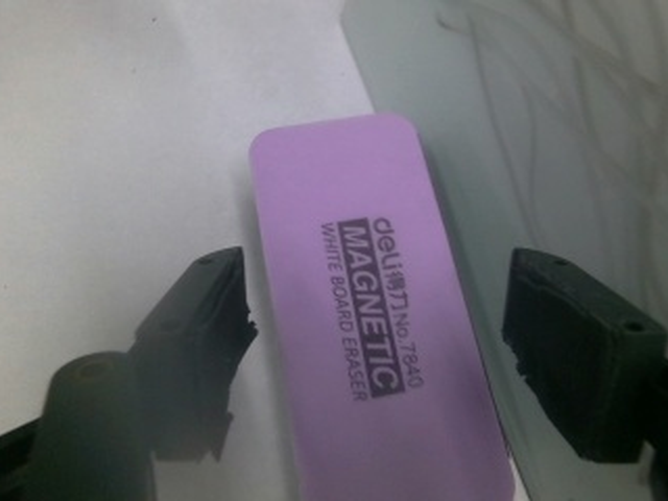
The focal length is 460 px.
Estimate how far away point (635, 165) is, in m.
0.09
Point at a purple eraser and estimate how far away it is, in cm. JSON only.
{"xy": [393, 412], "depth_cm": 10.8}
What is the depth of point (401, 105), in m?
0.15
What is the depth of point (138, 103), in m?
0.16
